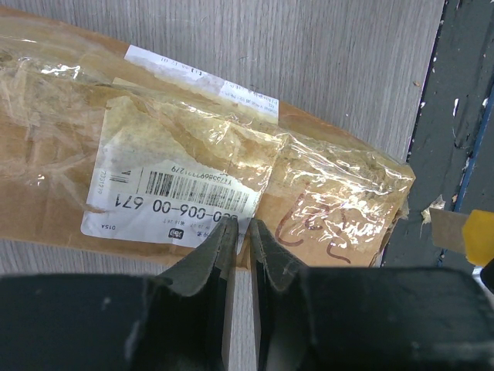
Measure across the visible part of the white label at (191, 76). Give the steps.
Actual span: about 7.2 cm
Endpoints: (127, 52), (278, 109)
Span in the image = sqrt((278 - 127)^2 + (109 - 52)^2) = 161 px
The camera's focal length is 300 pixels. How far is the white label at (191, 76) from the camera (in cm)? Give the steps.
Depth = focal length * actual span / span in the image = 300 * 7.2 / 161 = 13.4 cm
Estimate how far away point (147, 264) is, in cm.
21.3
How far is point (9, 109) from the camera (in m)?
0.11
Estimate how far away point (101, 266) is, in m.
0.21
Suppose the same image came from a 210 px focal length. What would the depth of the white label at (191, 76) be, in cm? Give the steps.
Depth = focal length * actual span / span in the image = 210 * 7.2 / 161 = 9.4 cm
